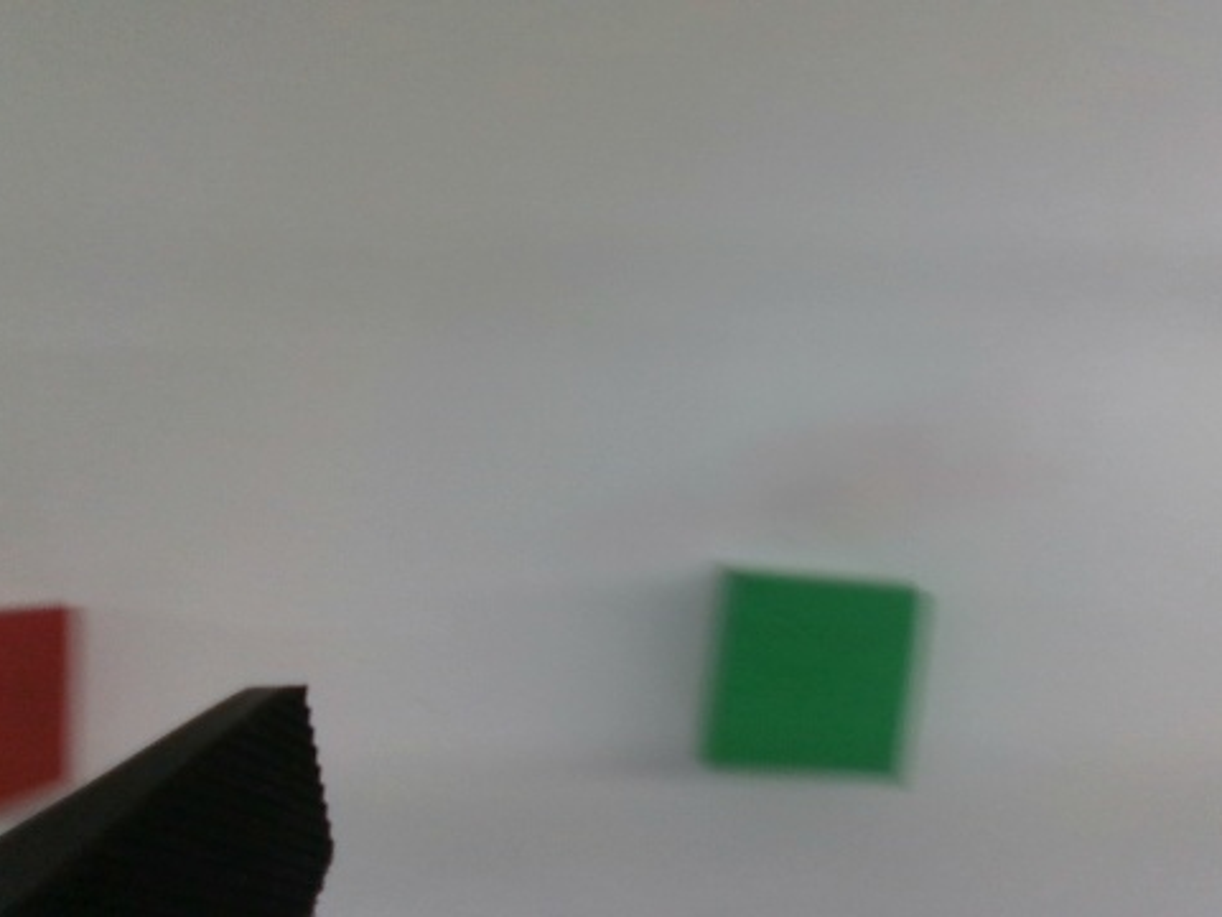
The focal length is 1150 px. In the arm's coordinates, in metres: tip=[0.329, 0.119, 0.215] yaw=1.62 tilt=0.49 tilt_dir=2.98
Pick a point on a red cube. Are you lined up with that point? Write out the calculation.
Red cube: at (6, 648)
Spot straight below the gripper: (707, 682)
Gap right in the picture ≈ -0.174 m
Gap up in the picture ≈ 0.010 m
Picture right, in the arm's axes = (cos(yaw), sin(yaw)) = (cos(1.62), sin(1.62)) = (-0.049, 0.999)
Picture up, in the arm's axes = (-sin(yaw), cos(yaw)) = (-0.999, -0.049)
Move = gap right × picture right + gap up × picture up = -0.174 × (-0.049, 0.999) + 0.010 × (-0.999, -0.049) = (-0.001, -0.174) m
New position = tip + move = (0.329, 0.119) + (-0.001, -0.174) = (0.328, -0.055) m
Length of the move = √((-0.001)² + (-0.174)²) = 0.174 m
Lined up (within 0.02 m)? 0.174 ≥ 0.02, so no
